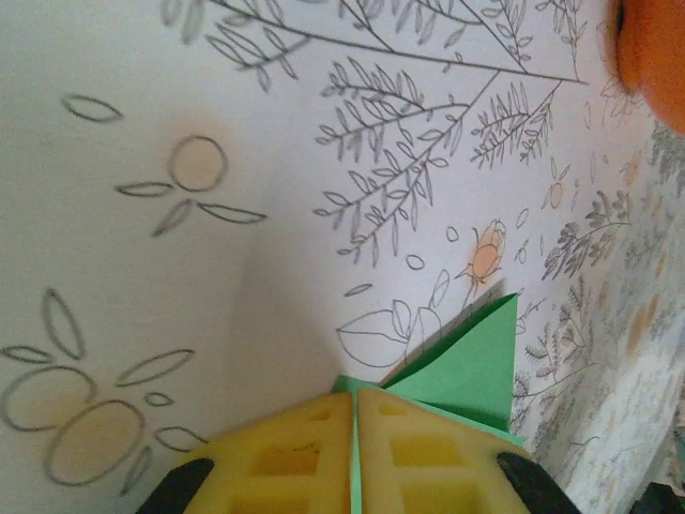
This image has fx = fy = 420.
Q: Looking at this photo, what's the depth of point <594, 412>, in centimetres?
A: Depth: 26.1 centimetres.
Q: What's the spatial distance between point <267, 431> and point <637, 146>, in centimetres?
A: The distance is about 22.3 centimetres.
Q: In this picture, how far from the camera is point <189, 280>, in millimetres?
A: Approximately 64 millimetres.
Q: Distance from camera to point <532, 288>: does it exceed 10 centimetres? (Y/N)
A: Y
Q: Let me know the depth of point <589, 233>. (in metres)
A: About 0.183 metres.
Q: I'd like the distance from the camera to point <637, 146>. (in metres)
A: Maybe 0.204 metres.
